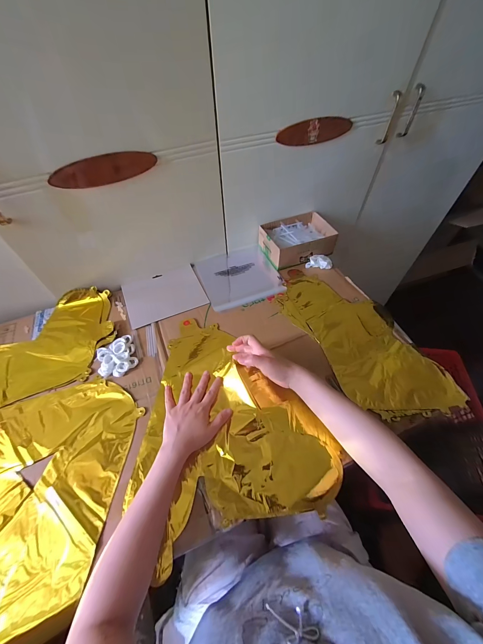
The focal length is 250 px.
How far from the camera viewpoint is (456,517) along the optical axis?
11.09 inches

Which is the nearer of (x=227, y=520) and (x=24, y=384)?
(x=227, y=520)

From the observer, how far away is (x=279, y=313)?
613 mm

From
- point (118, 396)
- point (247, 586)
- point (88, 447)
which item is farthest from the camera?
point (118, 396)

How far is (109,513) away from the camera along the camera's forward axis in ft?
1.298

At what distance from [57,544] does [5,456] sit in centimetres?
17.8

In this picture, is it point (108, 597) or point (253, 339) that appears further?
point (253, 339)

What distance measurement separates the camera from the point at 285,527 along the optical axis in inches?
20.03

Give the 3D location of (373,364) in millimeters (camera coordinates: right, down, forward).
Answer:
(277, 90, 536)

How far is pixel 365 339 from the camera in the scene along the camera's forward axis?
1.860 ft

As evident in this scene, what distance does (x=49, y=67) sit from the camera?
487 mm

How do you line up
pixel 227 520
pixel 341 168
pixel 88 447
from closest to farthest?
pixel 227 520, pixel 88 447, pixel 341 168

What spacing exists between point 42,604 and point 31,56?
2.871 ft

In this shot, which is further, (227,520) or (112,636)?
(227,520)

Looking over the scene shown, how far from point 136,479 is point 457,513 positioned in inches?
17.33

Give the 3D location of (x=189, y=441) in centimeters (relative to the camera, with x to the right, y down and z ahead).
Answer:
(-8.8, 20.1, 42.8)

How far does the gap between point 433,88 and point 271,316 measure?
46.85 inches

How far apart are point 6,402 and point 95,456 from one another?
0.751 feet

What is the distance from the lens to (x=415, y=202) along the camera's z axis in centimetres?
113.3

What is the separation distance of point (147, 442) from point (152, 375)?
130 mm

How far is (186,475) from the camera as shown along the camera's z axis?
1.404ft

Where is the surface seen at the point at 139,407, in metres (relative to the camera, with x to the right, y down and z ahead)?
(-0.195, 0.163, 0.488)

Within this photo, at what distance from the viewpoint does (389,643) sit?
0.196 metres
